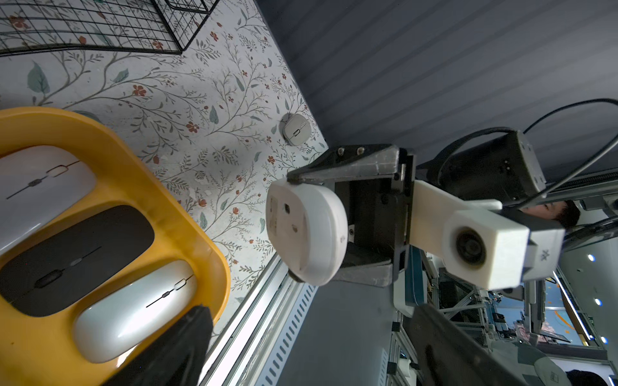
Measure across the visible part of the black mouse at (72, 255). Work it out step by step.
Physical size ~ 5.7 cm
Endpoints: (59, 232), (92, 290)
Size in pixels = sqrt((92 - 59)**2 + (290 - 232)**2) = 67 px
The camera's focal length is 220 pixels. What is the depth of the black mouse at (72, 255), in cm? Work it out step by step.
Depth = focal length * physical size / size in pixels = 220 * 5.7 / 67 = 18.7 cm
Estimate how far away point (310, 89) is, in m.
0.677
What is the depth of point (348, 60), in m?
0.598
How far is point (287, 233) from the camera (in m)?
0.142
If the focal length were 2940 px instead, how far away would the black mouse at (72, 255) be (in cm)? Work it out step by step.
Depth = focal length * physical size / size in pixels = 2940 * 5.7 / 67 = 250.1 cm
